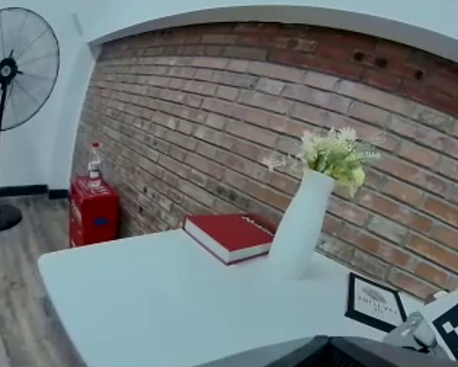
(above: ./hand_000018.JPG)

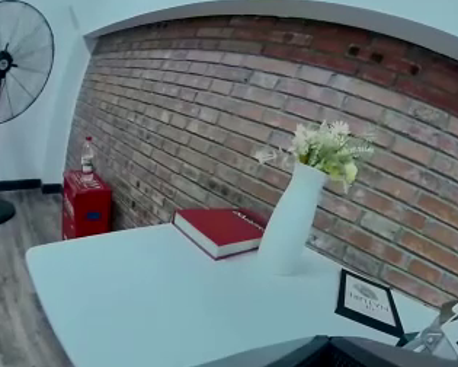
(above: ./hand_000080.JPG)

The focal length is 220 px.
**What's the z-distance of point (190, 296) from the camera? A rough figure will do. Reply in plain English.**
I'd estimate 13 inches.

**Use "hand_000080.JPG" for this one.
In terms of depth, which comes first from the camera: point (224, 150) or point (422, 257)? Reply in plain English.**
Point (422, 257) is closer.

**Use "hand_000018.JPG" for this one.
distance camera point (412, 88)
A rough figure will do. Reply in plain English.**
That's 19 inches.

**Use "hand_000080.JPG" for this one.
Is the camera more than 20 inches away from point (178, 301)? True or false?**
false

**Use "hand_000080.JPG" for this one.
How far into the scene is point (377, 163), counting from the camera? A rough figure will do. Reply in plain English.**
About 20 inches from the camera.

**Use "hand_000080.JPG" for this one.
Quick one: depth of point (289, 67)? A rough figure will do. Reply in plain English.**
It's 28 inches away.

